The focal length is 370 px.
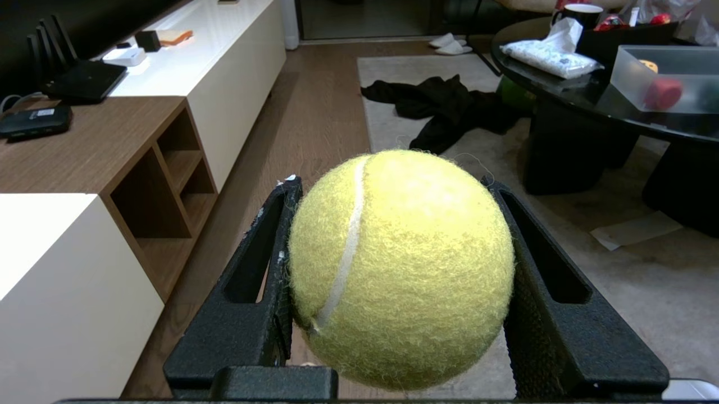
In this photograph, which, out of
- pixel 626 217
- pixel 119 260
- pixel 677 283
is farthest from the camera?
pixel 626 217

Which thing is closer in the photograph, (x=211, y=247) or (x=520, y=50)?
(x=520, y=50)

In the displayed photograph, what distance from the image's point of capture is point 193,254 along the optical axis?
1.023m

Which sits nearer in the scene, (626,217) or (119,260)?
(119,260)

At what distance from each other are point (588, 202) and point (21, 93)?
1.527m

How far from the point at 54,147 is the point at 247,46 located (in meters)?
0.763

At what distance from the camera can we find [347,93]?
1794 mm

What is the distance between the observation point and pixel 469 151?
1371mm

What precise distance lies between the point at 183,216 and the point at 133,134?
0.691 feet

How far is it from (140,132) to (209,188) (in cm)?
31.0

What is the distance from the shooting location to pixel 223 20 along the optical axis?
130.1 centimetres

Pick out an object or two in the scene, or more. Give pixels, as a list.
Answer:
- tennis ball (399,268)

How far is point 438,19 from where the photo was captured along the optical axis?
2.522m

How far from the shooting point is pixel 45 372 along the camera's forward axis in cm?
48.2

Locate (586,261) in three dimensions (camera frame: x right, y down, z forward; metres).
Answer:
(0.604, 0.139, 0.956)

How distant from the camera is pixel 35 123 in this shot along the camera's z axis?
69.6 cm

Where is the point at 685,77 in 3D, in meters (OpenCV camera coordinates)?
(0.597, -0.236, 0.658)

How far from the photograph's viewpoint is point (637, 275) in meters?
0.915
